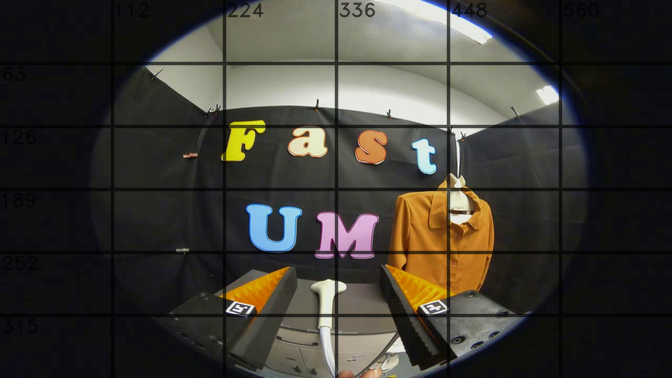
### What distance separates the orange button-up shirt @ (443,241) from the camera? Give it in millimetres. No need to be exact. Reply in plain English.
The depth of the orange button-up shirt @ (443,241) is 436mm.

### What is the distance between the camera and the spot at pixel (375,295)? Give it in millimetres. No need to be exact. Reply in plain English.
The spot at pixel (375,295) has a depth from the camera of 478mm.

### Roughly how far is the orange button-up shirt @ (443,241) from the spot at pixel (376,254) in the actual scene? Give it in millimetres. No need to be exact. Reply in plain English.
The distance from the orange button-up shirt @ (443,241) to the spot at pixel (376,254) is 618mm.

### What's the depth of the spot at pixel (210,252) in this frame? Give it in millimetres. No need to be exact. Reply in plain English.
The distance between the lens and the spot at pixel (210,252) is 821mm.

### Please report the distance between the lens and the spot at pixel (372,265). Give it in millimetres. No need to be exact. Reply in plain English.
The estimated depth of the spot at pixel (372,265) from the camera is 977mm.

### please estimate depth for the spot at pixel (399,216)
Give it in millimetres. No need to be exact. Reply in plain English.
The spot at pixel (399,216) is at a depth of 482mm.

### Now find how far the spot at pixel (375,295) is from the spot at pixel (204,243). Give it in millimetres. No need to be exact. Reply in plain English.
The estimated distance from the spot at pixel (375,295) to the spot at pixel (204,243) is 1054mm.

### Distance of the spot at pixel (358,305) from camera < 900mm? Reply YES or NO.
YES

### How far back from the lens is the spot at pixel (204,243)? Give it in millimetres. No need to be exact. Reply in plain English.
From where the picture was taken, the spot at pixel (204,243) is about 818mm away.

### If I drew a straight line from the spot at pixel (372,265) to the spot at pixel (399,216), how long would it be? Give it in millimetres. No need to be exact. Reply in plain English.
The 3D distance between the spot at pixel (372,265) and the spot at pixel (399,216) comes to 655mm.

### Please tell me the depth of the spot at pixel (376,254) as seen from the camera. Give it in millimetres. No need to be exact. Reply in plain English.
The spot at pixel (376,254) has a depth from the camera of 990mm.

